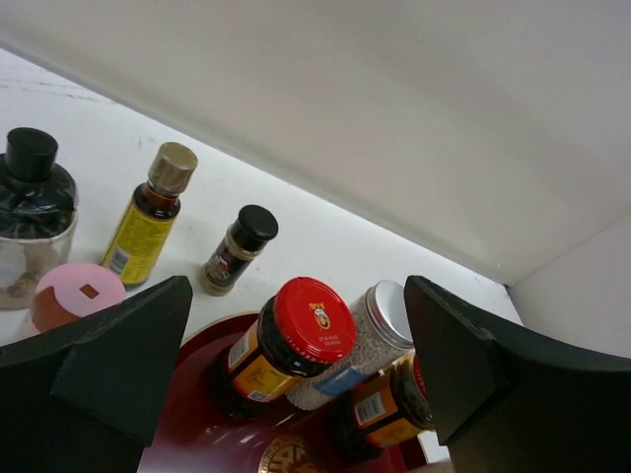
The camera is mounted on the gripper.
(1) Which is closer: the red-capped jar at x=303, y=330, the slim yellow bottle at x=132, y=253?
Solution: red-capped jar
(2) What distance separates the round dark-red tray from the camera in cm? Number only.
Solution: 30.5
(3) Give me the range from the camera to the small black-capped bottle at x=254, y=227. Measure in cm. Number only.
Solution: 34.6
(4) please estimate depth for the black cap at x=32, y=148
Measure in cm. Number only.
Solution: 22.0
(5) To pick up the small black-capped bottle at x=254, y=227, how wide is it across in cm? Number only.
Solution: 3.4
